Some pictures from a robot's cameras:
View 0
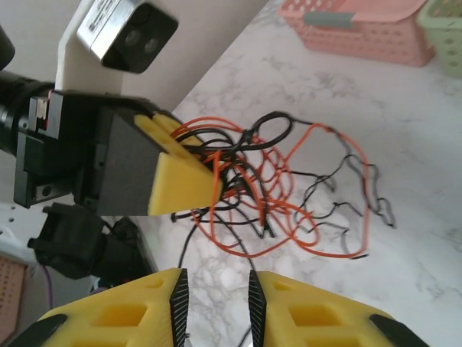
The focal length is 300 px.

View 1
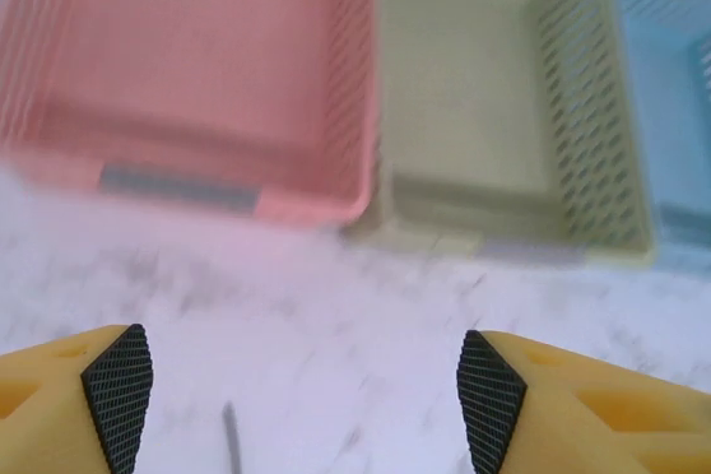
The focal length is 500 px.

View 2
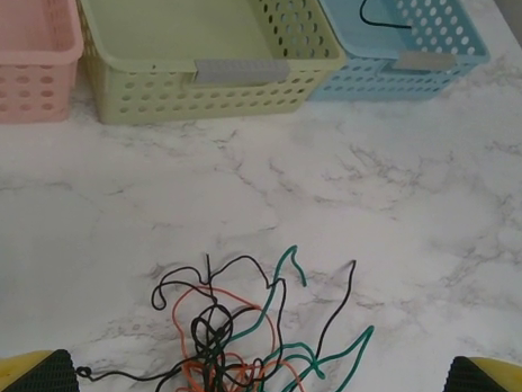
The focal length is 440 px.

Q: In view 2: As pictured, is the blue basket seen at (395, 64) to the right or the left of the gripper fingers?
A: Right
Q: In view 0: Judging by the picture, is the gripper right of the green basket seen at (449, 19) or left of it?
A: Left
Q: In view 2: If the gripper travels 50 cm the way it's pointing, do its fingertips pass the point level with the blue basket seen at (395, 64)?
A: Yes
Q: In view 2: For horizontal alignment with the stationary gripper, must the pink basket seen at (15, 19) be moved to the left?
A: No
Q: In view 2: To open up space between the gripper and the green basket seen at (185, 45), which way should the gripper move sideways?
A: Right
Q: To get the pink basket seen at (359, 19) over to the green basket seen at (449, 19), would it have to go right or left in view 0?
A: Right
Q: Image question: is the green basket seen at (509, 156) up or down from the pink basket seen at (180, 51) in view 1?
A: Down
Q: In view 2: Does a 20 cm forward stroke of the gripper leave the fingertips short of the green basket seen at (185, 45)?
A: Yes
